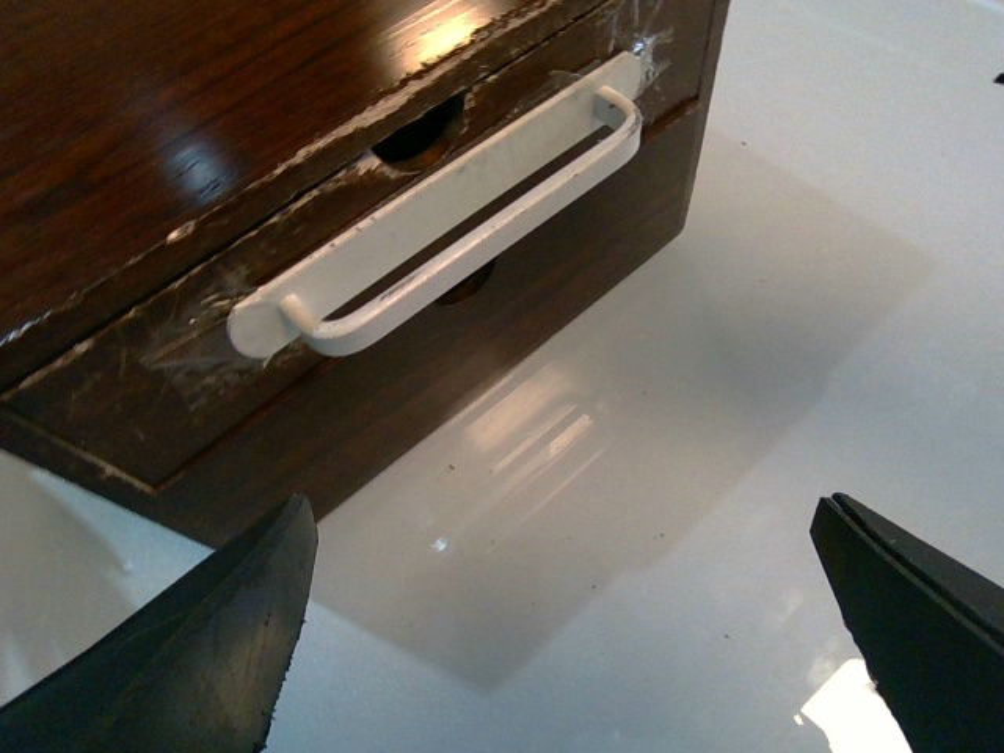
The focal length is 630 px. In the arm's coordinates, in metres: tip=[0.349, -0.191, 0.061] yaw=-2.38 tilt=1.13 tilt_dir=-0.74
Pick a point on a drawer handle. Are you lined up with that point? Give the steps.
Drawer handle: at (287, 309)
Spot straight below the gripper: (577, 713)
Gap right in the image ≈ -0.090 m
Gap up in the image ≈ 0.101 m
Image right, in the arm's axes = (cos(yaw), sin(yaw)) = (cos(-2.38), sin(-2.38)) = (-0.724, -0.690)
Image up, in the arm's axes = (-sin(yaw), cos(yaw)) = (0.690, -0.724)
Move = gap right × image right + gap up × image up = -0.090 × (-0.724, -0.690) + 0.101 × (0.690, -0.724) = (0.135, -0.011) m
Target = tip + move = (0.349, -0.191) + (0.135, -0.011) = (0.484, -0.202) m
Distance to move = √(0.135² + (-0.011)²) = 0.135 m
Lined up (within 0.02 m)? 0.135 ≥ 0.02, so no
